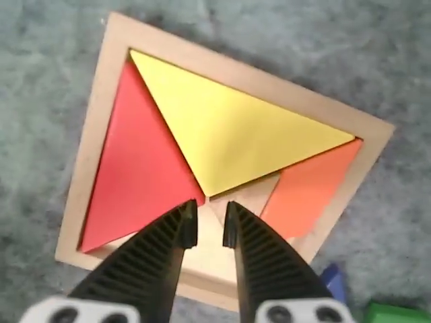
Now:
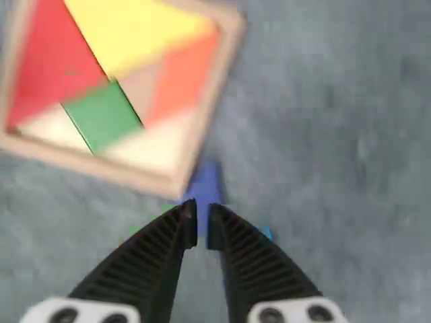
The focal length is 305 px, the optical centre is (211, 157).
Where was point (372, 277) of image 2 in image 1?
out of view
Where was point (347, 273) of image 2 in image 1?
out of view
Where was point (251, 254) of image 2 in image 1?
on the gripper
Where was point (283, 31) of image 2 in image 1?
out of view
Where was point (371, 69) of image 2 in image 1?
out of view
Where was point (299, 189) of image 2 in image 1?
out of view
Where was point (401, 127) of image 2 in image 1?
out of view
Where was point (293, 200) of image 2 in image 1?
out of view
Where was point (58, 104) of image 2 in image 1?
hidden
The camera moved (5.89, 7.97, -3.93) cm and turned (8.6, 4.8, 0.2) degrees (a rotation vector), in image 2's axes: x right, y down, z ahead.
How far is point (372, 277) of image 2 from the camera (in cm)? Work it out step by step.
Match in image 1: out of view, so can't triangulate
Depth by eye: about 22.3 cm
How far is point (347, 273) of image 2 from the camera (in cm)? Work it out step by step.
Match in image 1: out of view, so can't triangulate
Depth by eye: about 22.2 cm
